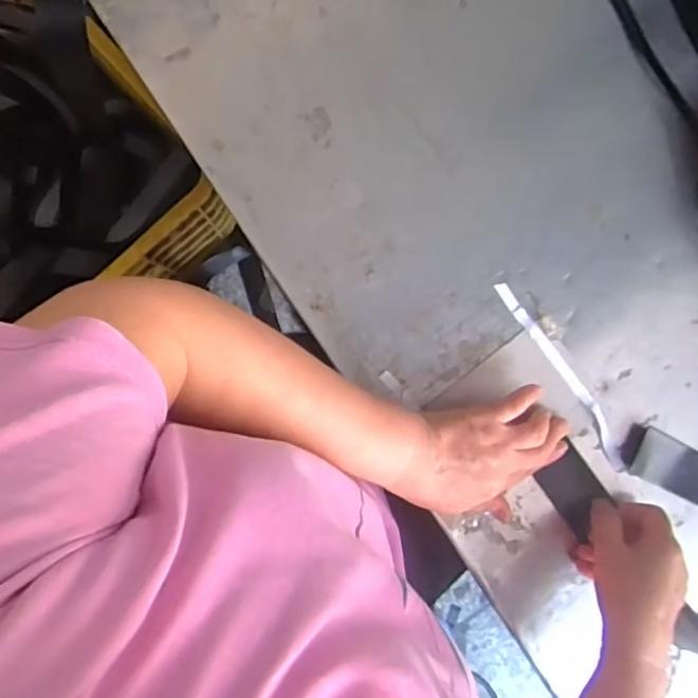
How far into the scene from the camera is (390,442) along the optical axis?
40.2cm

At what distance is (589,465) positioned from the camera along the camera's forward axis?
0.469 metres

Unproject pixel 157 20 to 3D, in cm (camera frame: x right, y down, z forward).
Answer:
(-14.6, -25.0, 45.2)

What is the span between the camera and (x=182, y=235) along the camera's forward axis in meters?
0.864

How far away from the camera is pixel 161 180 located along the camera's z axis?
2.463 feet

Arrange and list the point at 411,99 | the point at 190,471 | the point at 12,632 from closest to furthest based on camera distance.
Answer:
the point at 12,632 < the point at 190,471 < the point at 411,99

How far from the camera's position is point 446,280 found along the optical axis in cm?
46.8

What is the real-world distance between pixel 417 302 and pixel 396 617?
245mm

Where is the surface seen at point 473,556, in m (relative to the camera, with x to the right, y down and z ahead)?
(0.099, 0.165, 0.472)

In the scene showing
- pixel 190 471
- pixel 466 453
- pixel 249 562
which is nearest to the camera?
pixel 249 562

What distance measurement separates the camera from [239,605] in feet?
0.667

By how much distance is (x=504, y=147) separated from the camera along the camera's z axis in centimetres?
46.9

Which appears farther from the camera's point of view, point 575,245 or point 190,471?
point 575,245

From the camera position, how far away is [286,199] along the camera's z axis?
462mm

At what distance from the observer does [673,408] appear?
473 mm

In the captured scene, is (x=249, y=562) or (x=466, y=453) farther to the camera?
(x=466, y=453)

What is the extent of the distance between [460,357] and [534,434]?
0.081 meters

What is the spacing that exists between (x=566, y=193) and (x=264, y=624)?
39.6cm

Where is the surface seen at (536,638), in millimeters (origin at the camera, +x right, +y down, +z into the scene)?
(149, 230, 473)

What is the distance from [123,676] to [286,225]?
352 mm

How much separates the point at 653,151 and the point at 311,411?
34.3 cm

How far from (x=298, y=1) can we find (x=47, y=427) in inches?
15.77

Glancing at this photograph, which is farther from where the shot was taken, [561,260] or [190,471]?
[561,260]
